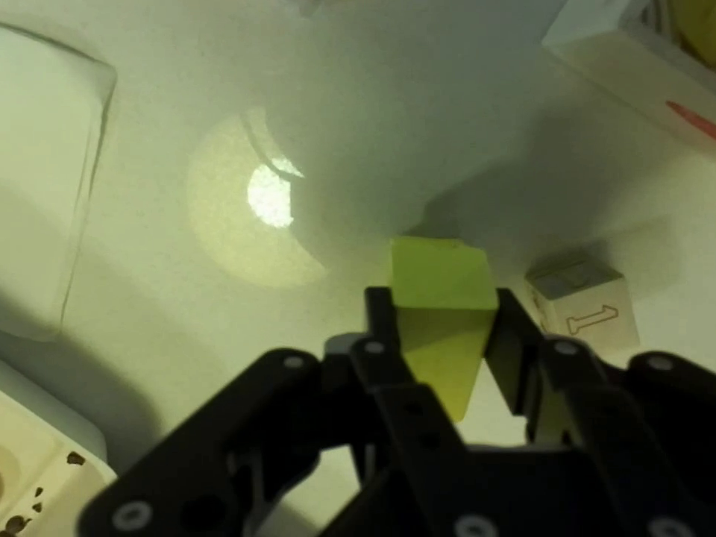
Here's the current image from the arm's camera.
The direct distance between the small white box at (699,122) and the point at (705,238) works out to 2.6 in.
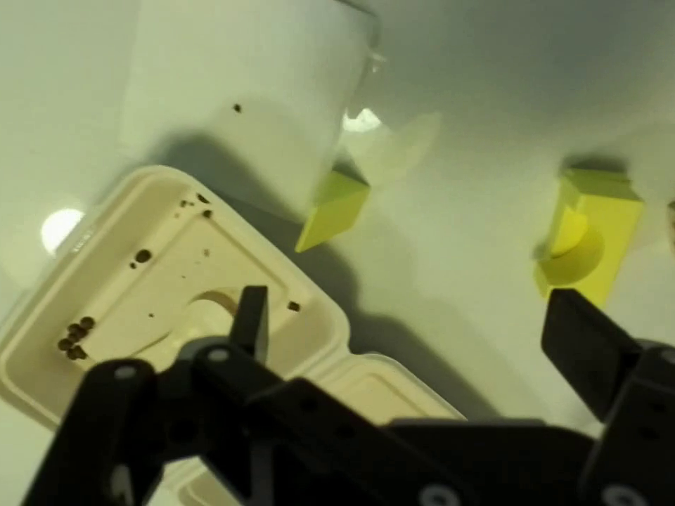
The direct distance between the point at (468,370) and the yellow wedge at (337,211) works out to 6.1 in.
